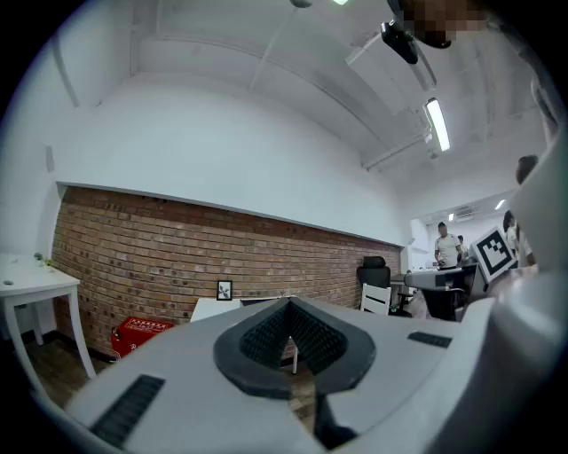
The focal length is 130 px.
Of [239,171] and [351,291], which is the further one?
[351,291]

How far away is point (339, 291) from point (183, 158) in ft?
6.54

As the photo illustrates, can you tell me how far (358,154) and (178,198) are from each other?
2.75 m

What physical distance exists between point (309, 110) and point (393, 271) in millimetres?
3301

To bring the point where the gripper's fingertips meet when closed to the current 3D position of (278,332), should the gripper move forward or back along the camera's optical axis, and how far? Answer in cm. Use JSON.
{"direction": "back", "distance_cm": 2.7}

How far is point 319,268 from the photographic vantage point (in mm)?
1351

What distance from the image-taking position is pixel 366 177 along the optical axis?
2.06m

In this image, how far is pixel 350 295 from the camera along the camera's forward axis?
4.930 feet

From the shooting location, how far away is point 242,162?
101.9 centimetres

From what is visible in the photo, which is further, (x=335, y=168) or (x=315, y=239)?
(x=335, y=168)

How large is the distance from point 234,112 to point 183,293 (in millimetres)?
1690

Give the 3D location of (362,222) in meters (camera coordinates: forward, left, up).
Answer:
(1.698, -1.058, 0.088)

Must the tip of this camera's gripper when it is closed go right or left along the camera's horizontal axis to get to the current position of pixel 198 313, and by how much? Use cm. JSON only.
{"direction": "left", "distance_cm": 46.7}

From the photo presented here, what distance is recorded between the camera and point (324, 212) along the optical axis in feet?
4.45

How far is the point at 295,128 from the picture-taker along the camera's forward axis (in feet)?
4.69

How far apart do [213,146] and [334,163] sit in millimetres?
1465

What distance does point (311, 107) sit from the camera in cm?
146.4

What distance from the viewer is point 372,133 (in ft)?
5.65

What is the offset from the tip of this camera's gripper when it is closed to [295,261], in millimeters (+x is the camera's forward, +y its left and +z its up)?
(1124, -79, -255)

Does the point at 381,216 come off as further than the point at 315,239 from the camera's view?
Yes

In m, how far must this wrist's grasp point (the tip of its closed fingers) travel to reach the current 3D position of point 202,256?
0.99

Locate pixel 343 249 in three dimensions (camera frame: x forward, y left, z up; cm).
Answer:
(159.3, -72.9, -26.7)

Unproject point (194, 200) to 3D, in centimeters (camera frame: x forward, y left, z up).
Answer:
(80.8, 62.5, 19.1)

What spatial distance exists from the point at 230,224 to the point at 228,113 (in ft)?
3.67

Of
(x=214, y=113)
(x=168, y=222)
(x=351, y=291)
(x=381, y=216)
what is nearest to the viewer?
(x=168, y=222)

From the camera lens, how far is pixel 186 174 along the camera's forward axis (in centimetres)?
79.0

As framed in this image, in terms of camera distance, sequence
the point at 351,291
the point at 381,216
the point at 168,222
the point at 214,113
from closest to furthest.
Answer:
the point at 168,222, the point at 214,113, the point at 351,291, the point at 381,216
